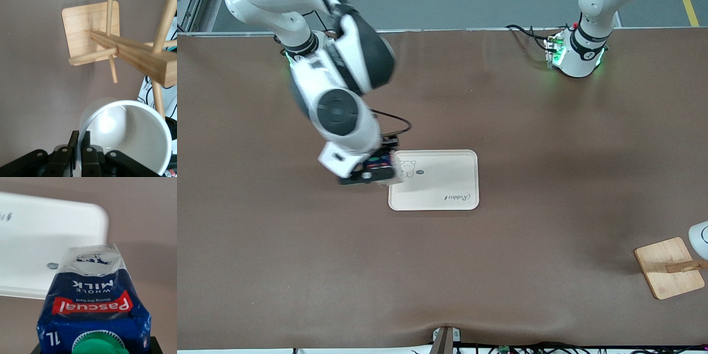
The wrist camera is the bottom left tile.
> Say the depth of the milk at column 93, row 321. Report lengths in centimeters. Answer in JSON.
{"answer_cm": 11.3}
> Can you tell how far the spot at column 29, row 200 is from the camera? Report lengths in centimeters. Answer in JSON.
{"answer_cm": 40.4}
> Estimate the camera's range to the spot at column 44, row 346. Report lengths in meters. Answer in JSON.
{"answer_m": 0.119}
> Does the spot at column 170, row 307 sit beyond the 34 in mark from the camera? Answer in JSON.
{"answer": false}
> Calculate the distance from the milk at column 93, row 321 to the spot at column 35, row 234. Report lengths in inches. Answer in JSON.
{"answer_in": 13.6}
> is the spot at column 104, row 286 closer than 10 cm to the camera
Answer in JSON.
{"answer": false}
